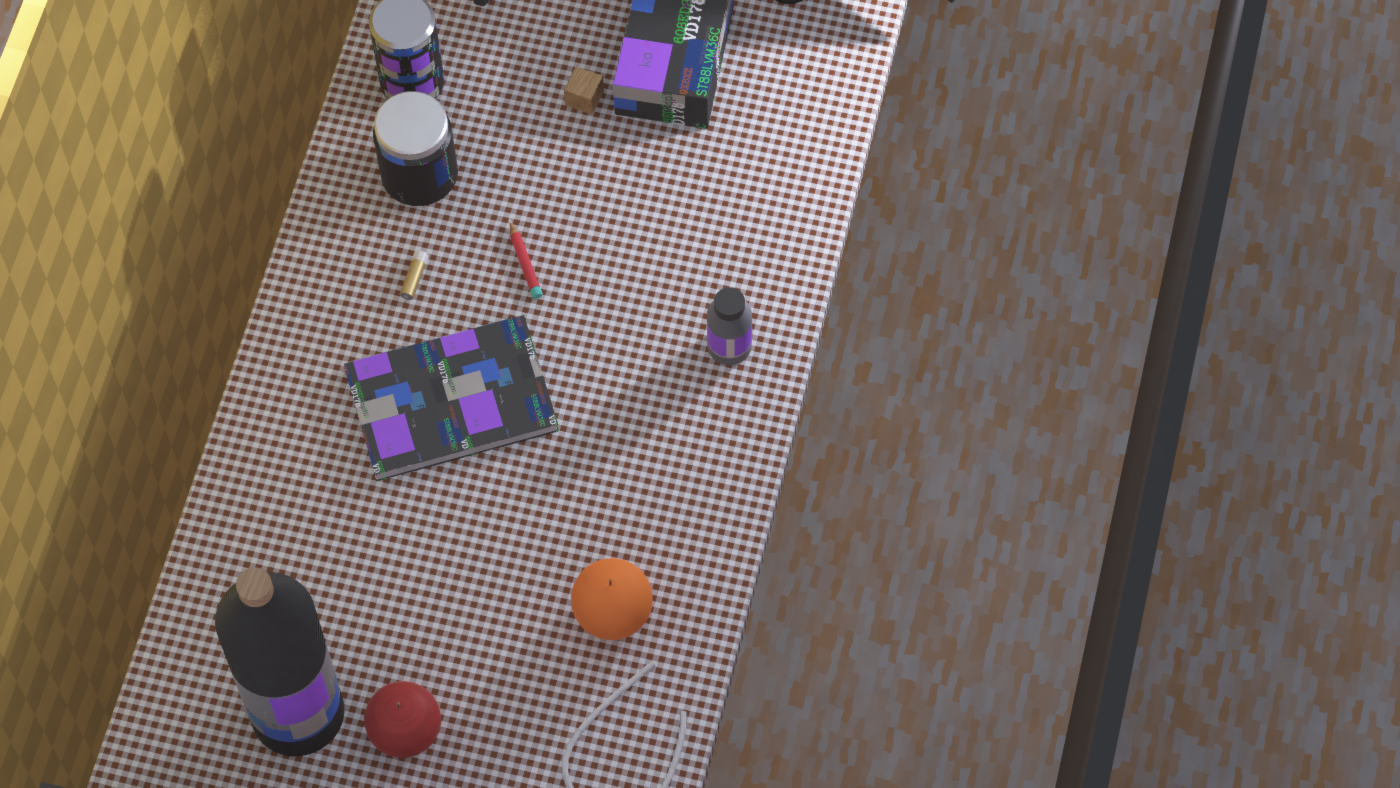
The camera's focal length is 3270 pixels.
What is the distance between the camera and the battery at pixel 414,275?
Options: 325 centimeters | 154 centimeters | 224 centimeters
Answer:
325 centimeters
depth from camera for the bottle at pixel 280,662
Options: 584 centimeters | 1205 centimeters | 283 centimeters
Answer:
283 centimeters
Say the depth of the pen at pixel 525,262.
Options: 652 centimeters | 326 centimeters
Answer:
326 centimeters
